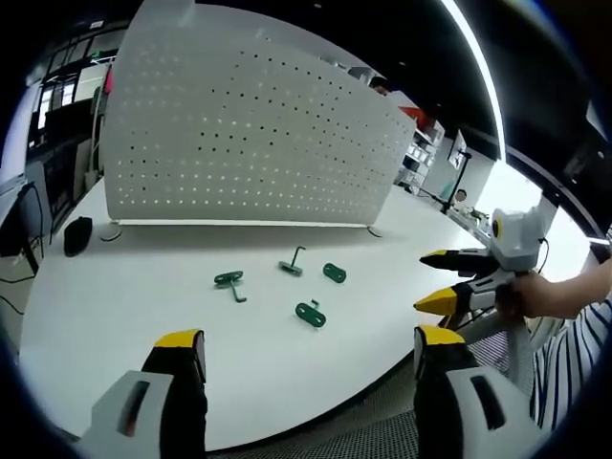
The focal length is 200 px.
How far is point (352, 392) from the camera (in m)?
0.184
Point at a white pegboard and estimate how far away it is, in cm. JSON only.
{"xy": [228, 126], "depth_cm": 29.0}
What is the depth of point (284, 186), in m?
0.416
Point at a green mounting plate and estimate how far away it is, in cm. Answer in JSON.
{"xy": [332, 272], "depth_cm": 35.9}
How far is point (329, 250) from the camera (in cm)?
44.6
